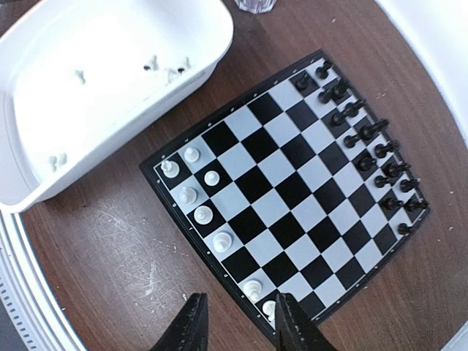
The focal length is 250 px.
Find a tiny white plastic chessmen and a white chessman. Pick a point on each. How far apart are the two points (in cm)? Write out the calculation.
Tiny white plastic chessmen: at (223, 240), depth: about 25.8 cm
White chessman: at (252, 288), depth: about 25.1 cm
Offset in the image plane: about 6.2 cm
Depth offset = 25.8 - 25.1 = 0.7 cm
Distance = sqrt(offset in the image plane^2 + depth offset^2) = sqrt(6.2^2 + 0.7^2) = 6.2 cm
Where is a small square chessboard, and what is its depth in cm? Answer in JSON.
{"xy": [309, 222], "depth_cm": 26.7}
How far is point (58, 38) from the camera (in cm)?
29.3
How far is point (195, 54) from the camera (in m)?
0.300
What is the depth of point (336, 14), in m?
0.330
